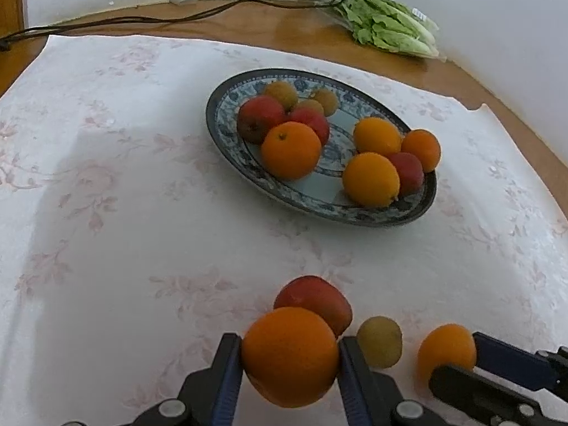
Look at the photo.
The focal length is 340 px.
<question>Someone faces the lens and wants the small yellow fruit seen at [379, 337]. Starting from the red fruit seen at [262, 113], which way should they reach, their right or left?</question>
<answer>left</answer>
<question>Printing this photo line by line beginning at the top, would the red fruit seen at [262, 113] start printing later than the orange seen at [289, 349]?</question>
<answer>no</answer>
<question>If the small yellow fruit seen at [379, 337] tows the orange seen at [289, 349] behind it, which way is the pair heading in the image, left or right?</question>
<answer>right</answer>
<question>If the only one of the orange seen at [289, 349] and the red fruit seen at [262, 113] left unmoved is the one nearest the lens, is the red fruit seen at [262, 113] left unmoved?</question>
<answer>no</answer>
